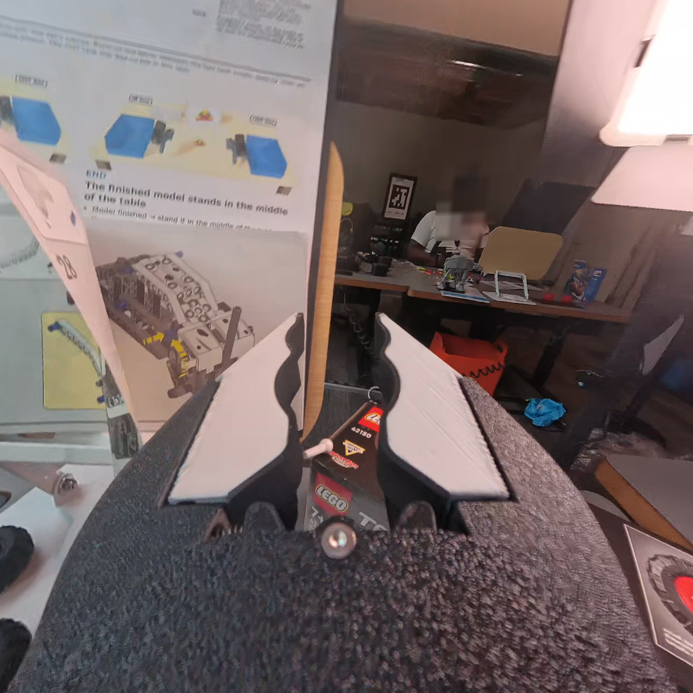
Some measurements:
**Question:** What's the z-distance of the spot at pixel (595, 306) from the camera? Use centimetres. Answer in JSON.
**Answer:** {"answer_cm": 166.7}

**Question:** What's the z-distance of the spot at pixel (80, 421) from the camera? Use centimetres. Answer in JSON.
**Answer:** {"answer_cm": 17.1}

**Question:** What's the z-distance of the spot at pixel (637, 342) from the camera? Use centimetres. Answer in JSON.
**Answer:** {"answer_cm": 31.9}

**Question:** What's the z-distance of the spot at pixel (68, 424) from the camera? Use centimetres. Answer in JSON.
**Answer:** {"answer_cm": 17.0}

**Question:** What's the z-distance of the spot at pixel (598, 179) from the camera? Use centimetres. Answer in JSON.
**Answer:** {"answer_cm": 26.4}

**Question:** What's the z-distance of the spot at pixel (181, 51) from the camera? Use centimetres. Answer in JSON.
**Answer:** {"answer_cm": 18.6}

